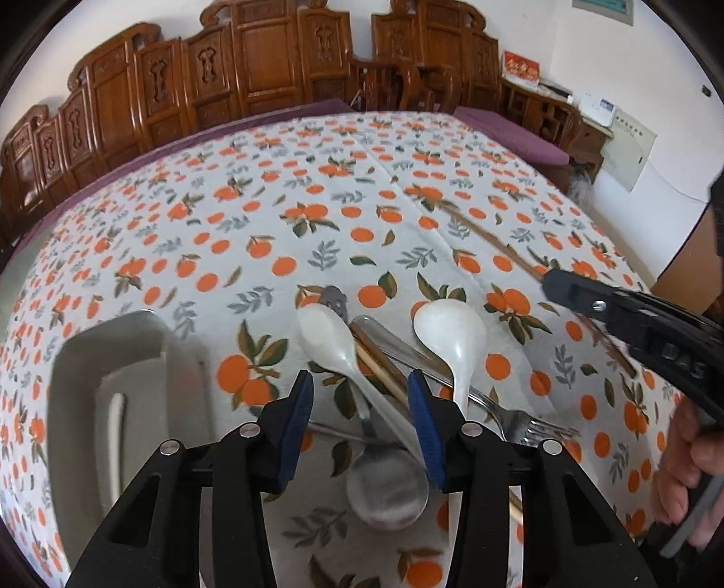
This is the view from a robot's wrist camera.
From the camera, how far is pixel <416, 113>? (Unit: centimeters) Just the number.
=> 52.8
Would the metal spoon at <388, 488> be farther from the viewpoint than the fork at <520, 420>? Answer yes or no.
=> No.
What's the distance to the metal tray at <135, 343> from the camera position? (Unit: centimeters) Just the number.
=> 14.8
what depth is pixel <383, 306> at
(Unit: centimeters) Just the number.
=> 20.5
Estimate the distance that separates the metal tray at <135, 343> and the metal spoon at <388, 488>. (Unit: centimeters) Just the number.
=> 19.1
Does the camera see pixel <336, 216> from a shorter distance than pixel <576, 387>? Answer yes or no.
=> No.
